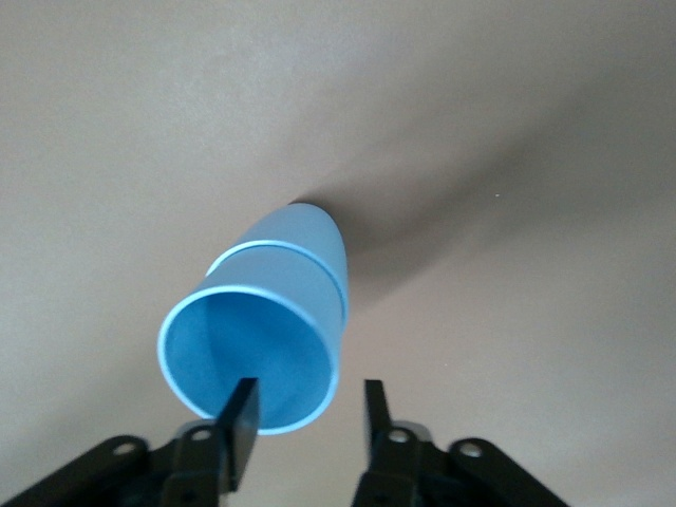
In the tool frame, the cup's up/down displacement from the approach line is 0.02 meters up.
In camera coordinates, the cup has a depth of 0.23 meters.
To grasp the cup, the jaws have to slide left.
